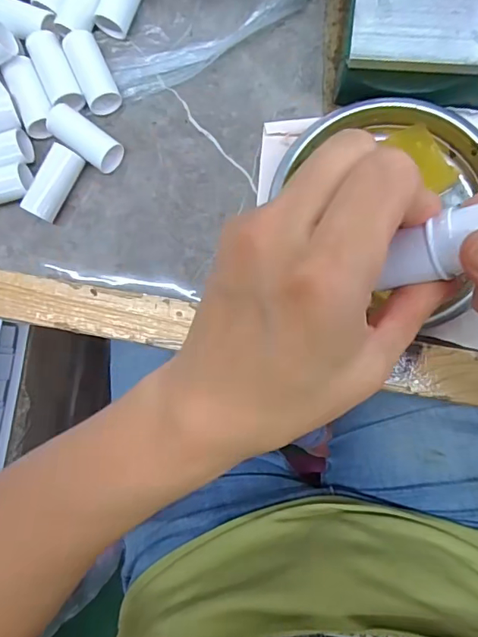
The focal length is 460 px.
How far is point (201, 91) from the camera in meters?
0.30

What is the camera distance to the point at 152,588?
1.177ft

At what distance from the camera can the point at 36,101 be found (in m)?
0.29

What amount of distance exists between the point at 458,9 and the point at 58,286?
0.852 feet

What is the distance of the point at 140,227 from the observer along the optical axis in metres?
0.29

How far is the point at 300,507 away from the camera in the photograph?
0.36 meters

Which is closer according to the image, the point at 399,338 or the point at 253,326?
the point at 253,326

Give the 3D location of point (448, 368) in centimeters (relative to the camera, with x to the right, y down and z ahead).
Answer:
(11.3, 2.7, 25.0)

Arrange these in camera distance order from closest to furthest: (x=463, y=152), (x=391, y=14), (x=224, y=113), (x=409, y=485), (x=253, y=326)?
(x=253, y=326) → (x=391, y=14) → (x=463, y=152) → (x=224, y=113) → (x=409, y=485)

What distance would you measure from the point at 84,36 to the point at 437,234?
255 mm

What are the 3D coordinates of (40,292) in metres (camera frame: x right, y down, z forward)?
(-0.117, -0.015, 0.273)

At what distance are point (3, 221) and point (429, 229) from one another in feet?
0.88

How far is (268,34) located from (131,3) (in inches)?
3.46

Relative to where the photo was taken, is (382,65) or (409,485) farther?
(409,485)

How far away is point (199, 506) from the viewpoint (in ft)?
1.31

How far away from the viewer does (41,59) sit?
29.1cm

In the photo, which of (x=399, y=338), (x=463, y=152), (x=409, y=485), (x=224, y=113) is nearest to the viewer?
(x=399, y=338)

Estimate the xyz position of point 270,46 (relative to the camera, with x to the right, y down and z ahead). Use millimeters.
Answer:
(20, -172, 294)

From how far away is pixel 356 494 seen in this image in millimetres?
382

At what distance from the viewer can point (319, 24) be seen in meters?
0.29

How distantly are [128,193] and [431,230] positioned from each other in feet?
0.65

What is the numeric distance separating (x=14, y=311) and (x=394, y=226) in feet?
0.74
